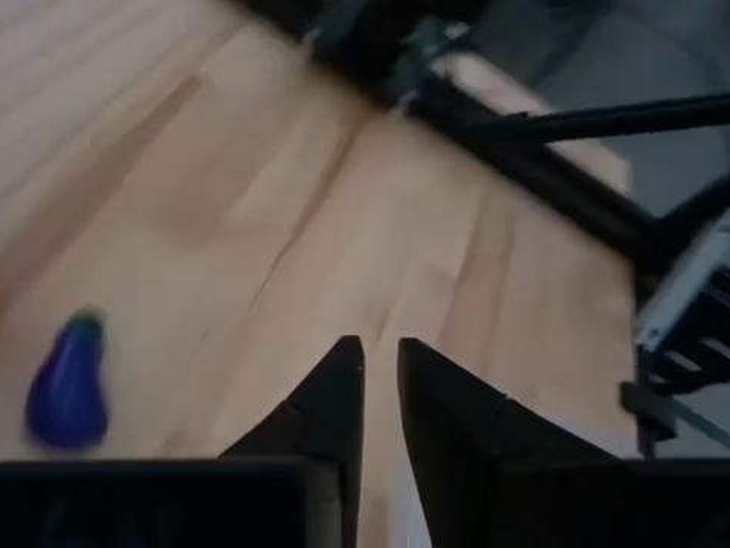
Operator: At what distance from the camera does the spot at pixel (x=502, y=309) appear in centimetres? Tell me briefly.
Robot: Looks like 43 cm.
Operator: At what distance from the camera does the spot at pixel (x=349, y=481) appear in centimetres? Tell me briefly.
Robot: Looks like 7 cm.
Operator: At what distance from the camera does the spot at pixel (x=572, y=382) appear in centimetres? Tell me briefly.
Robot: Looks like 43 cm.
Operator: At what distance from the camera does the spot at pixel (x=463, y=81) appear in centimetres? Tell me briefly.
Robot: Looks like 58 cm.
Operator: At what distance from the camera does the spot at pixel (x=694, y=32) appear in centimetres? Tell me briefly.
Robot: Looks like 414 cm.
Operator: At what distance from the camera does the spot at pixel (x=177, y=64) appear in centimetres? Tell me briefly.
Robot: Looks like 40 cm.
Operator: Checking: how far is the spot at pixel (x=3, y=309) from my camera right now in centimetres? Tell me briefly.
Robot: 25 cm, roughly.
Operator: Using depth, how far is the spot at pixel (x=177, y=64) from the spot at pixel (x=463, y=81) in centimetres? Tell me briefly.
Robot: 33 cm or so.
